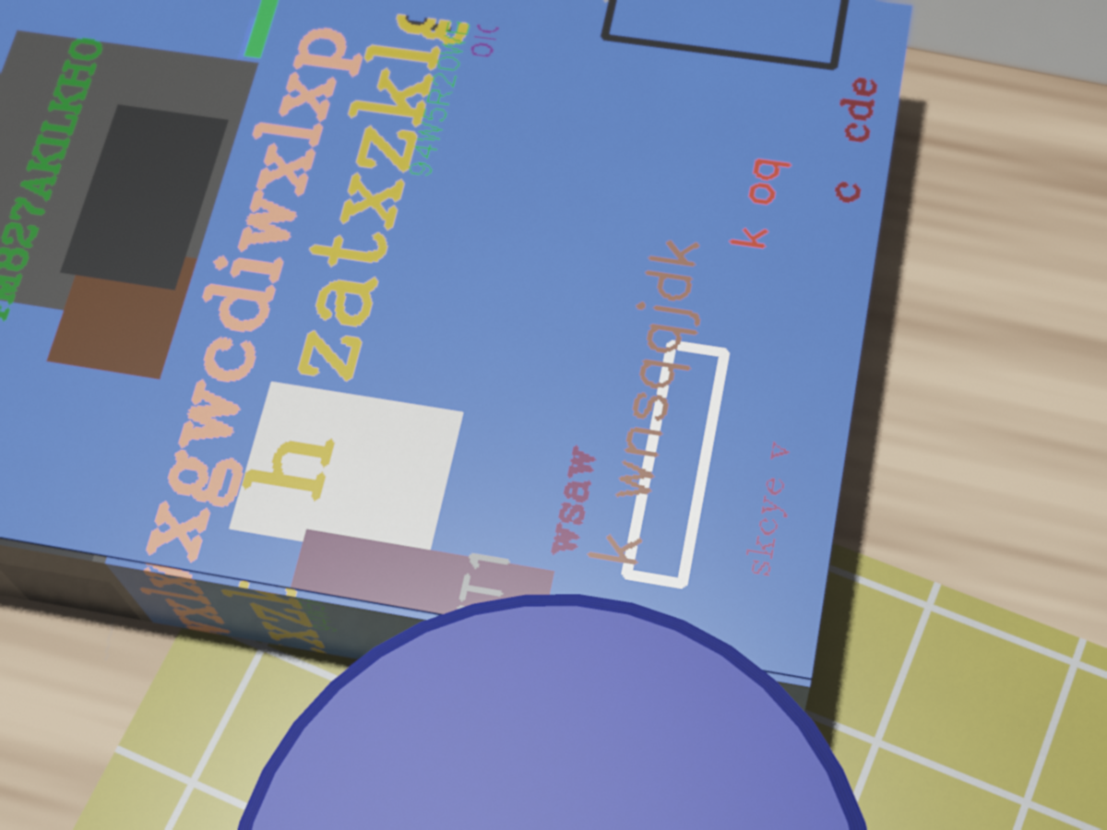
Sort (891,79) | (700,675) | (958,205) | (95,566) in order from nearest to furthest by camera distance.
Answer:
(700,675)
(95,566)
(891,79)
(958,205)

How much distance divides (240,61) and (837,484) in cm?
12.4

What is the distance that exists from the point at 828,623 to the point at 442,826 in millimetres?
134

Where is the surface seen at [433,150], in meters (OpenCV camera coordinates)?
(-0.020, -0.043, 0.312)

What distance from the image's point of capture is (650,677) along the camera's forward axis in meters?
0.188

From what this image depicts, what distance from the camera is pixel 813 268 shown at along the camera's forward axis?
299 millimetres

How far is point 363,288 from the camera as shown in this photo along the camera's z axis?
0.302 m

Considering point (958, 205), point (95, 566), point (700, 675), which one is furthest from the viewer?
point (958, 205)

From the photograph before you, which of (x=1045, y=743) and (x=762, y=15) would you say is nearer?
(x=1045, y=743)

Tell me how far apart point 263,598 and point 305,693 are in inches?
1.01

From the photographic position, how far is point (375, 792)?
0.608 ft

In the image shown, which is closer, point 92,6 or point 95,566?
point 95,566

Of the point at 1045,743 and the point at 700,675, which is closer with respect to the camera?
the point at 700,675

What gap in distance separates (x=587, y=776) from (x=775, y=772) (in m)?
0.018

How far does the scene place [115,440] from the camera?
0.294 meters

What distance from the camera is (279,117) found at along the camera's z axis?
31.6cm

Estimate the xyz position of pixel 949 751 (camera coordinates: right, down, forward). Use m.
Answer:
(0.061, 0.052, 0.296)

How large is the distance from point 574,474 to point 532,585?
0.018m

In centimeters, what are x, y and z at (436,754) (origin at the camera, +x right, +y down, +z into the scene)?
(-1.1, 3.3, 18.7)

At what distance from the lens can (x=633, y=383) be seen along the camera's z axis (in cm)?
29.2

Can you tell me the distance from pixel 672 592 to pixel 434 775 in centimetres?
9.7

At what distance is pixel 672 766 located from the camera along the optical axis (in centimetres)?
18.5

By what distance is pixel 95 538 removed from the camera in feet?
0.943
